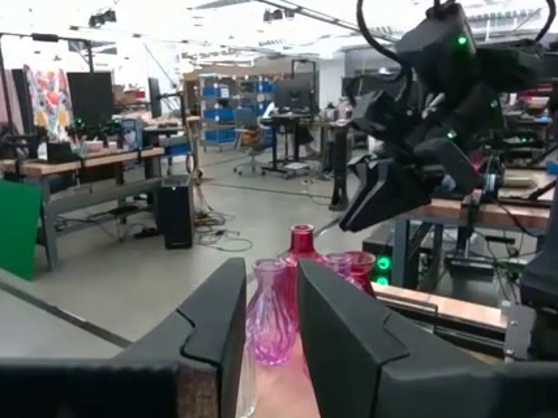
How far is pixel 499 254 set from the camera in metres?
2.896

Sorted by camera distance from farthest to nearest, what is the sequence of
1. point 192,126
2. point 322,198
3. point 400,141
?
1. point 192,126
2. point 322,198
3. point 400,141

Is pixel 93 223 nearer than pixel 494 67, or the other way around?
pixel 494 67

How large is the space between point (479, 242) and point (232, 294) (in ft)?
10.599

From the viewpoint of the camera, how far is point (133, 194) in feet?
13.246

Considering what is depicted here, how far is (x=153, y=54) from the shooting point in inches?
213.69

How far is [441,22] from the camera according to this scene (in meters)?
0.424

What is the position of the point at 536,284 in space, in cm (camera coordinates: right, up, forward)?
(39.4, -11.6, 68.7)

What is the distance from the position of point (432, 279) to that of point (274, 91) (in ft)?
13.076

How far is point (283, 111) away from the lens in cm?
582.1

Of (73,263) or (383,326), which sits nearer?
(383,326)

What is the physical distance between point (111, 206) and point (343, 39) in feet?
12.599

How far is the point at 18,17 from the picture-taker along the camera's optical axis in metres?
4.872

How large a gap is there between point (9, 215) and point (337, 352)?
12.859 ft

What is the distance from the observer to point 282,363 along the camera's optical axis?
0.455m

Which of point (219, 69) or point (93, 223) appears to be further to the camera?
point (219, 69)

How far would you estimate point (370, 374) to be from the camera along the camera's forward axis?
0.065m

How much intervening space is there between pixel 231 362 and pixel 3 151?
4.083 m

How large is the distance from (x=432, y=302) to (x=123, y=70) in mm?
5453

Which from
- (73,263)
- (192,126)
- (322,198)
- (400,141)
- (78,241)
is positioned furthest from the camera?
(192,126)

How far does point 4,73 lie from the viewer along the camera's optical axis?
3926 mm

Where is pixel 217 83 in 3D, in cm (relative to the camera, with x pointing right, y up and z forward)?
(-85.9, 172.3, 573.5)

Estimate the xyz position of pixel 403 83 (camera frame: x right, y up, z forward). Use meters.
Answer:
(0.127, 0.129, 0.447)
